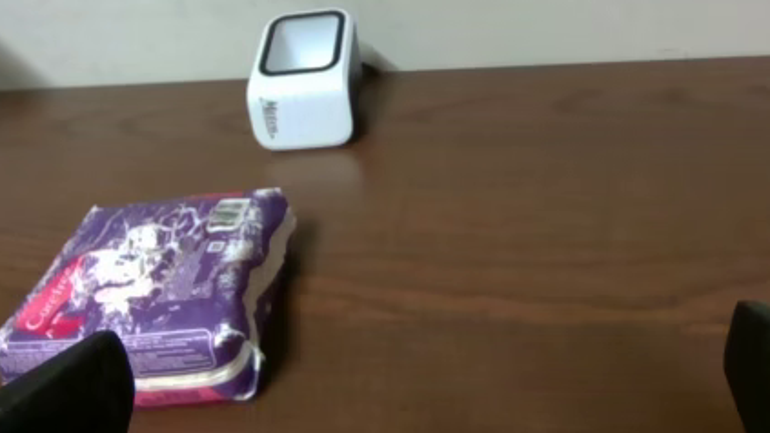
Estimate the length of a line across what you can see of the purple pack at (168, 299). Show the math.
True span ≈ 12.7 cm
Opposite edges: (16, 310), (272, 293)
Span in the image = √((272 - 16)² + (310 - 293)²) = 257 px
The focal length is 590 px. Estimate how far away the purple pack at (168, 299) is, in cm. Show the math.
Distance from the camera = focal length × true span / span in the image = 590 × 12.7 / 257 = 29.2 cm
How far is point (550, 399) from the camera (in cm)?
27.6
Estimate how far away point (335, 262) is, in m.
0.382
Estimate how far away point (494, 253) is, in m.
0.368
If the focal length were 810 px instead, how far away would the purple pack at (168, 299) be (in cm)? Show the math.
Distance from the camera = focal length × true span / span in the image = 810 × 12.7 / 257 = 40.0 cm
